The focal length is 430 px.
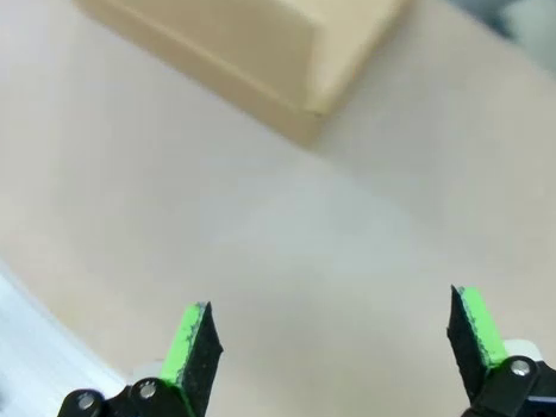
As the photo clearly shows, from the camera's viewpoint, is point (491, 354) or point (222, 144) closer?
point (491, 354)

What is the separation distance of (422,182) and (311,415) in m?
0.27

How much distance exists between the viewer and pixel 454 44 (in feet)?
1.54

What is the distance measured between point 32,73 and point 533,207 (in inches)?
25.38

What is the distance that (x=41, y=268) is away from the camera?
0.46m

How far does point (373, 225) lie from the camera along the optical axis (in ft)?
1.45

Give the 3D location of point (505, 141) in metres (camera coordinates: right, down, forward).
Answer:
(0.262, -0.078, 0.448)

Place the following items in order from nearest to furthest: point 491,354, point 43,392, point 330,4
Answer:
point 491,354 < point 330,4 < point 43,392

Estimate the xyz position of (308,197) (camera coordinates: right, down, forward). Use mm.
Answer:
(32, -12, 450)

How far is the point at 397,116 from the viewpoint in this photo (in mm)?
459

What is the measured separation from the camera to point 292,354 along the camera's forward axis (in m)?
0.43

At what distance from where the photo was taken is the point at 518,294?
0.42 meters

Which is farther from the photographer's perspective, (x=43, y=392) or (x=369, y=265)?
(x=43, y=392)

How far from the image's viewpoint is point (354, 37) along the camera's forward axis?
349 mm

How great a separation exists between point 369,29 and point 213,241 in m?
0.26

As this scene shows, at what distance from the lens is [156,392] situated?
96mm

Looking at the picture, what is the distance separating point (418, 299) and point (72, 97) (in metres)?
0.47

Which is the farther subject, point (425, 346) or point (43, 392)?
point (43, 392)

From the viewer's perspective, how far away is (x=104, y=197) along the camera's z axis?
0.46 metres

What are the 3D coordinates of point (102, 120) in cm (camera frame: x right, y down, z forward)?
(-20.7, -10.2, 47.5)

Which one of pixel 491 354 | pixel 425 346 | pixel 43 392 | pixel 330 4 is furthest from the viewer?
pixel 43 392

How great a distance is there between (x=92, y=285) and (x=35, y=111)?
0.23m

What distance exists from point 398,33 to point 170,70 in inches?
10.73
